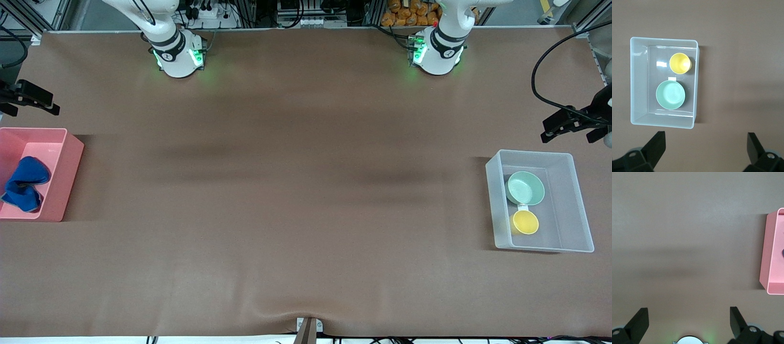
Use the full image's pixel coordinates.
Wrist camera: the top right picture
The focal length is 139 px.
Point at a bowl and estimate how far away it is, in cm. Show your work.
Location: (671, 94)
Endpoints: (662, 83), (679, 107)
Size in pixels = √((679 − 662)² + (107 − 83)²) = 29 px
Real size ≈ 12.6 cm
Depth = focal length × real size / size in pixels = 139 × 12.6 / 29 = 60.4 cm
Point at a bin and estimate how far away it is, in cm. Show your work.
Location: (638, 82)
Endpoints: (660, 126), (665, 39)
Size in pixels = √((665 − 660)² + (126 − 39)²) = 87 px
Real size ≈ 32.0 cm
Depth = focal length × real size / size in pixels = 139 × 32.0 / 87 = 51.1 cm
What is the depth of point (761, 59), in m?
0.577
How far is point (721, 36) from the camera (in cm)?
57.2
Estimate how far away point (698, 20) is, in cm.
56.9
